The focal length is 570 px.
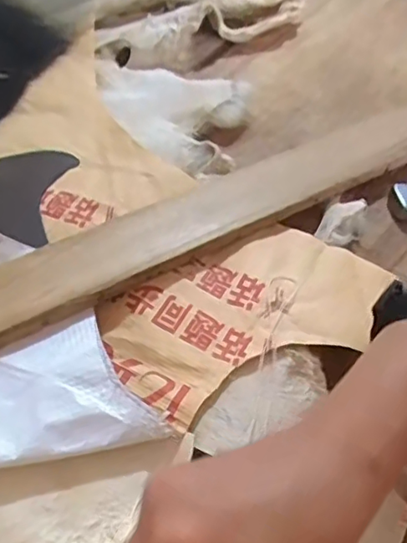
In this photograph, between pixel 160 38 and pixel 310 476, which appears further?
pixel 160 38

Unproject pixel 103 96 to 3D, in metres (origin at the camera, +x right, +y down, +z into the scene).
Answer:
(-0.080, -0.137, 0.468)

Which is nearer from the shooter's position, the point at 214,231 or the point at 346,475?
the point at 346,475

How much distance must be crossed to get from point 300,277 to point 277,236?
0.036m

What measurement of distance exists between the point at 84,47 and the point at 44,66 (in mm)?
38

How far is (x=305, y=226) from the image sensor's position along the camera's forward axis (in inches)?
16.36

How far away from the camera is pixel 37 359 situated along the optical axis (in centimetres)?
29.7

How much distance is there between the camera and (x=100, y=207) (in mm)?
380

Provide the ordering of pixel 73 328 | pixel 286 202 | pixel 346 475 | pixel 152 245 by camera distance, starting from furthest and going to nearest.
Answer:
pixel 286 202 → pixel 152 245 → pixel 73 328 → pixel 346 475

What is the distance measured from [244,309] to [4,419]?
0.149 metres

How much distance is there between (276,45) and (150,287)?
303 millimetres

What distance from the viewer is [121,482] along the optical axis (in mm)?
277

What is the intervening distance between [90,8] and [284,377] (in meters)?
0.365

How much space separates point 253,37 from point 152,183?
8.51 inches

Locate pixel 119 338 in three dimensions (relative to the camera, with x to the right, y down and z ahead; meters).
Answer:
(-0.049, 0.039, 0.327)

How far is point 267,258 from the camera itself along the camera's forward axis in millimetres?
360

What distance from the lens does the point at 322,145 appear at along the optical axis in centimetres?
42.4

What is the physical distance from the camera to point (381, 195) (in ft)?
1.414

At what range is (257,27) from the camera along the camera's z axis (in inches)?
20.99

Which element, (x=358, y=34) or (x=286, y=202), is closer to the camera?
(x=286, y=202)

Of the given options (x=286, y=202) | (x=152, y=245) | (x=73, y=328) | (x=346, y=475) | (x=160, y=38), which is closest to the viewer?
(x=346, y=475)

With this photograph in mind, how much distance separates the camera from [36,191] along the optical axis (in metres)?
0.402

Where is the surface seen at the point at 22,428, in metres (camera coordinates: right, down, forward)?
(-0.090, 0.078, 0.270)
